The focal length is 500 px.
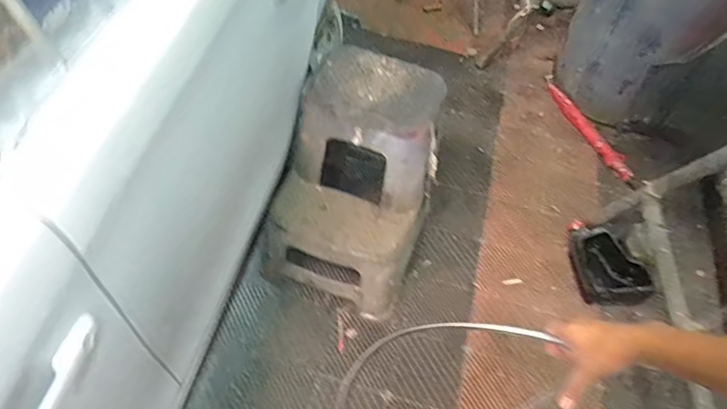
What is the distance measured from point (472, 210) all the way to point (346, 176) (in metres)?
0.46

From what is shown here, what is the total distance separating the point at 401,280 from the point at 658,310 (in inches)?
29.66

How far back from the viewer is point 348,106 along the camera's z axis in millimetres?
1187

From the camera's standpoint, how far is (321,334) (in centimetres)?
147.5

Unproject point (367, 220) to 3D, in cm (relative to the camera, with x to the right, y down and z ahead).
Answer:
(1.2, 4.3, 135.9)

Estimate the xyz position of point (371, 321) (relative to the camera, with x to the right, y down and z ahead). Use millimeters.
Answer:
(24, 349, 1473)

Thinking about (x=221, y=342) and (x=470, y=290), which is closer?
(x=221, y=342)

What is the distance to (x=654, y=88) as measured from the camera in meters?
1.44

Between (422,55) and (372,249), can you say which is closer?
(372,249)

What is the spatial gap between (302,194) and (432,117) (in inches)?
16.32

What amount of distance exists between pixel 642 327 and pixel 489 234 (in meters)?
1.12

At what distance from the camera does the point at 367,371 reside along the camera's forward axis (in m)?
1.40

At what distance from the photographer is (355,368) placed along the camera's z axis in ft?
4.61

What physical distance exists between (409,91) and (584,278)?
82.7cm

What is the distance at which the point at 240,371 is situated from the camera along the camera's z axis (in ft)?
4.46

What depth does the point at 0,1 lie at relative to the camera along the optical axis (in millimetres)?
520

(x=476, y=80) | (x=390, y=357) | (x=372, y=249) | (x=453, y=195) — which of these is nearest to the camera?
(x=372, y=249)

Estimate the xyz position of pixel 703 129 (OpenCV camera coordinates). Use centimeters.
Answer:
(103.5, -22.8, 150.7)

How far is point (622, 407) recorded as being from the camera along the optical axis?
1316 millimetres

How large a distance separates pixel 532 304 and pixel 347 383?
2.033 ft

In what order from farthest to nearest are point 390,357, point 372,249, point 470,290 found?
point 470,290 → point 390,357 → point 372,249

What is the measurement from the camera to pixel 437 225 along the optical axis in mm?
1657

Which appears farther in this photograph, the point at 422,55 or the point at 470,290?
the point at 422,55
